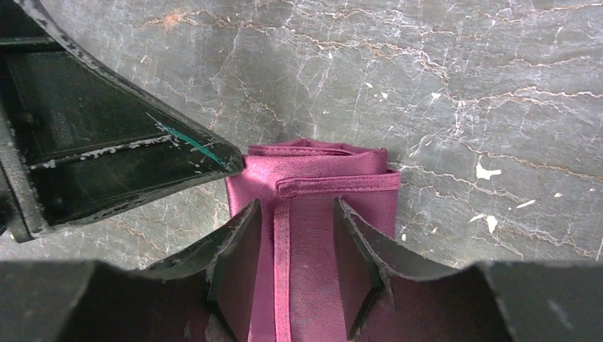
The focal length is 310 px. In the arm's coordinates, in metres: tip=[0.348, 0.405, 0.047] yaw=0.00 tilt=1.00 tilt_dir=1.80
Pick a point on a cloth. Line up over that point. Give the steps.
Cloth: pixel (302, 171)
Going straight down, the gripper lands at: (296, 206)
Error right in the image ≈ 0.004 m
Error up in the image ≈ 0.017 m
Image right, in the arm's axes = (cos(yaw), sin(yaw)) = (cos(0.00), sin(0.00)) = (1.000, 0.000)
Image up, in the arm's axes = (-sin(yaw), cos(yaw)) = (0.000, 1.000)
Move = error right × image right + error up × image up = 0.004 × (1.000, 0.000) + 0.017 × (0.000, 1.000) = (0.004, 0.017) m
New position = tip + move = (0.348, 0.405) + (0.004, 0.017) = (0.352, 0.422) m
Length of the move = √(0.004² + 0.017²) = 0.017 m
Lined up before the move (within 0.02 m)? 0.017 < 0.02, so yes
